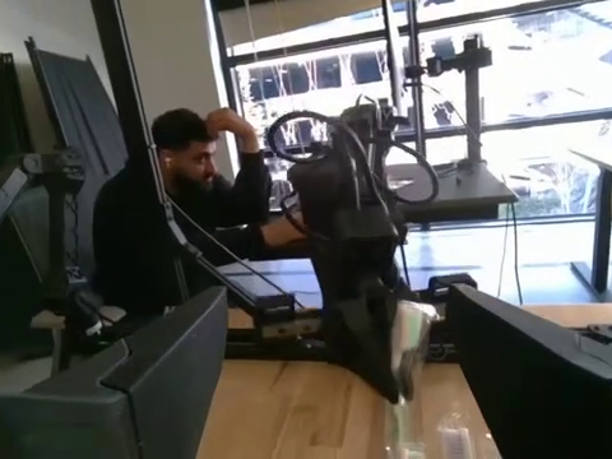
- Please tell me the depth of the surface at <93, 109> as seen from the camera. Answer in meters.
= 2.767
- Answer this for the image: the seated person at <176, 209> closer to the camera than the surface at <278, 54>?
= yes
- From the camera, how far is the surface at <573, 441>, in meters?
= 0.065
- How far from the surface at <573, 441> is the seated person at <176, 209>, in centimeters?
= 71.3
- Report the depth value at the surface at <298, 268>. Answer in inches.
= 43.7
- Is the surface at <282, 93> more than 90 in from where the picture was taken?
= yes
